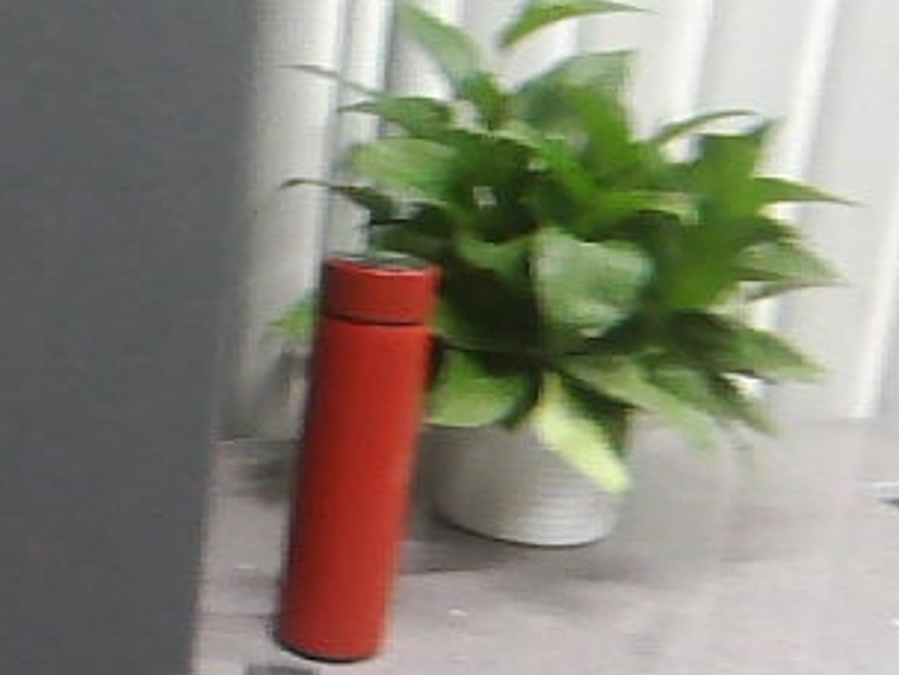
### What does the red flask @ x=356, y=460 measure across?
Approximately 2.4 inches.

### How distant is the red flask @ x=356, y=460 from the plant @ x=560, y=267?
Approximately 7.6 inches.

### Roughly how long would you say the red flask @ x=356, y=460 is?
Approximately 8.9 inches.

